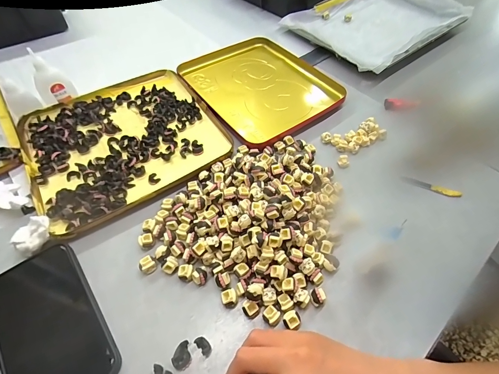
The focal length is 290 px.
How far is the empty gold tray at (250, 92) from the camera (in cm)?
51.2
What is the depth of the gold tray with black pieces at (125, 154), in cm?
42.3
